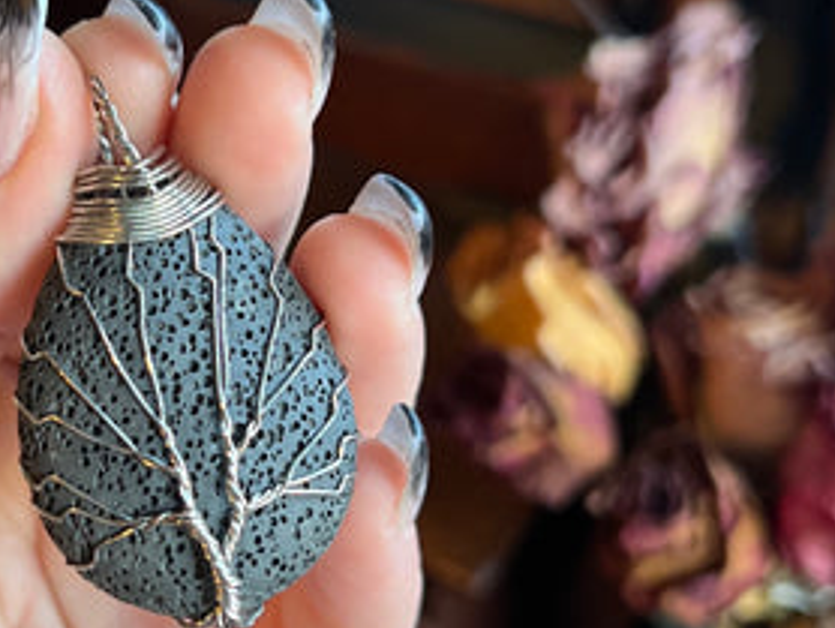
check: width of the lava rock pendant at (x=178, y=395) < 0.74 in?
No
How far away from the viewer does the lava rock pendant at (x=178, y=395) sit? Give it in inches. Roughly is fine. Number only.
10
